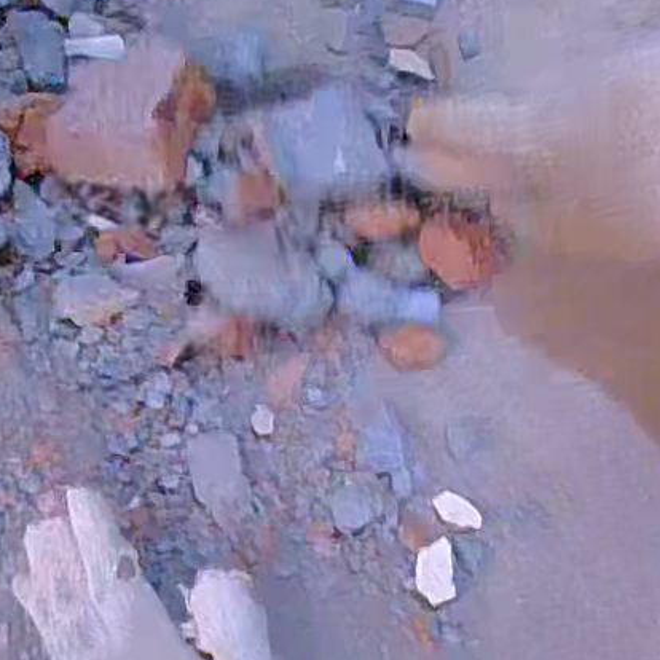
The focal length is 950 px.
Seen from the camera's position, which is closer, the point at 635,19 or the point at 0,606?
the point at 0,606

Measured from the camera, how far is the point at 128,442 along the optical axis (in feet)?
1.673

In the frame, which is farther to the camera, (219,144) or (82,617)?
(219,144)

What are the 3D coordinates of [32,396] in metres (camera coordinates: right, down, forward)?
(-0.155, 0.035, 0.491)

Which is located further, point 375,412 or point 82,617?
point 375,412

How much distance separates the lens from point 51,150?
1.689ft

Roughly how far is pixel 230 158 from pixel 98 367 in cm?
13.2

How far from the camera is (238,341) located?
1.674 feet

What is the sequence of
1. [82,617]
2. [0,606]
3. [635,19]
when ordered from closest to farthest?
[82,617]
[0,606]
[635,19]

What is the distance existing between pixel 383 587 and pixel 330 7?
0.349 meters

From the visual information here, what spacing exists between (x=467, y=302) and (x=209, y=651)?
23.3 centimetres

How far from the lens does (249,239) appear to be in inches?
20.19

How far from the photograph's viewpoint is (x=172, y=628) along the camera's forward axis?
16.98 inches

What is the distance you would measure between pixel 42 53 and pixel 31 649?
0.326 meters

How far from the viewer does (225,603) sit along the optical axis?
17.04 inches

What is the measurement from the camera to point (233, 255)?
51.1cm

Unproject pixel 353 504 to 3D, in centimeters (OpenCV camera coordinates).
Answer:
(1.2, 9.6, 51.1)

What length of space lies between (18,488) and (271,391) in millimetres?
144

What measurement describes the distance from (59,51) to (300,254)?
18.0cm

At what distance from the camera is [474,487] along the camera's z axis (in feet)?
1.688

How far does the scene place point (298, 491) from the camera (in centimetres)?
51.3

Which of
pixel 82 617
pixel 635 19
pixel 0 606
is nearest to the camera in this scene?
pixel 82 617

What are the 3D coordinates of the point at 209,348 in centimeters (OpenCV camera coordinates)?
(-6.5, 1.1, 51.0)
